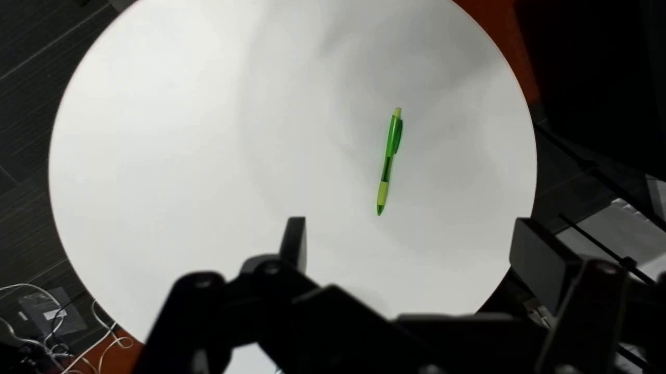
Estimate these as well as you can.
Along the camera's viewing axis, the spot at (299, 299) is 0.094 m out.
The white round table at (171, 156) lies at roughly 0.434 m from the camera.
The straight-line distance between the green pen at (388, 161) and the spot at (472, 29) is 0.167 m.
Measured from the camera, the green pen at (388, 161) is 0.456 m away.
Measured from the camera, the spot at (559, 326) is 0.084 m away.
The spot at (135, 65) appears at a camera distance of 0.393 m.
